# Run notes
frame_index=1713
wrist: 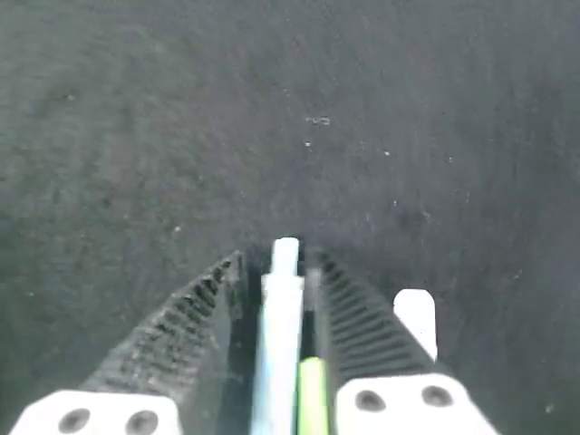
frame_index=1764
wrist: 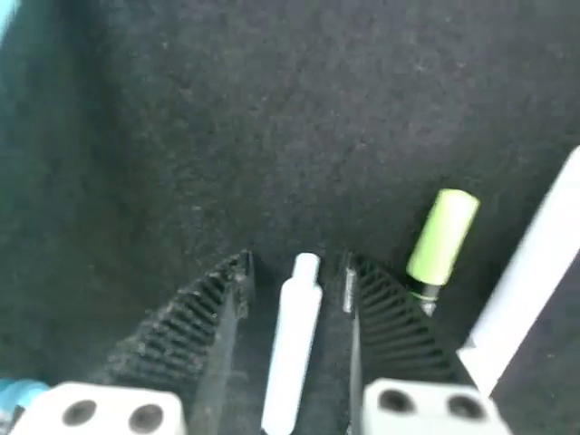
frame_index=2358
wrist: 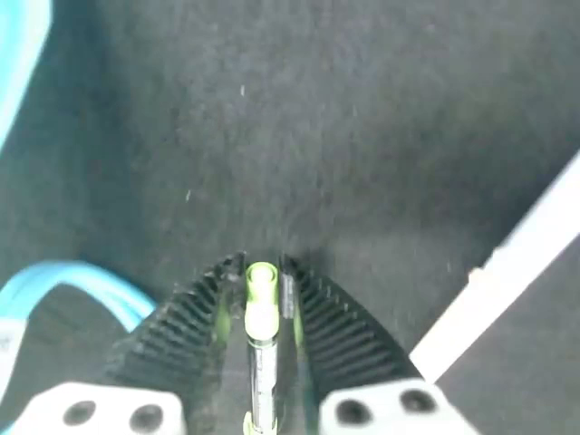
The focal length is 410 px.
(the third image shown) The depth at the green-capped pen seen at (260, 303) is thirteen centimetres.
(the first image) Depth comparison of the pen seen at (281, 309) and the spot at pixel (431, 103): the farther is the spot at pixel (431, 103).
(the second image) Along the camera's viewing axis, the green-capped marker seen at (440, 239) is twelve centimetres out.
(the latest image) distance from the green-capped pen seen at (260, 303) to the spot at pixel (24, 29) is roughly ten centimetres
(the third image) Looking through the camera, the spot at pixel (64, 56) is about eleven centimetres away.
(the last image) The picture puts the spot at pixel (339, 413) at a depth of eight centimetres.
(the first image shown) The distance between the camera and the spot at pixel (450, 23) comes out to fourteen centimetres.
